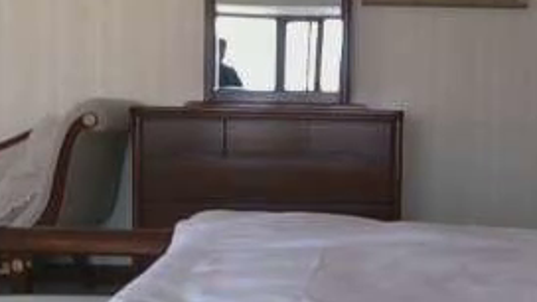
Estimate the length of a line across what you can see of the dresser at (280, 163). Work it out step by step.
True size: about 111.3 cm
Opposite edges: (133, 167), (400, 160)
Apparent size = sqrt((400 - 133)^2 + (167 - 160)^2) = 267 px
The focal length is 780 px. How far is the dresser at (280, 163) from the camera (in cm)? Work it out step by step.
Depth = focal length * true size / apparent size = 780 * 111.3 / 267 = 325.1 cm
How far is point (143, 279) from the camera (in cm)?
121.2
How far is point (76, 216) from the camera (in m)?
3.17
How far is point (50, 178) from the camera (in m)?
2.99
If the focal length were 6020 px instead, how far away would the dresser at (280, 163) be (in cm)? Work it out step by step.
Depth = focal length * true size / apparent size = 6020 * 111.3 / 267 = 2509.5 cm
